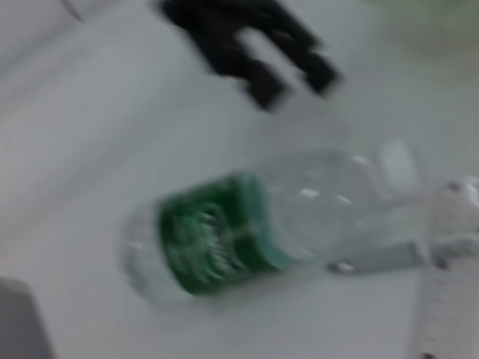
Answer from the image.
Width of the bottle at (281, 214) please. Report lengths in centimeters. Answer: 6.1 cm
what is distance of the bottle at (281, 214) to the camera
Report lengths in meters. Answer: 0.393 m
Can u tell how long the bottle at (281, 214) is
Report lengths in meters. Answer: 0.174 m
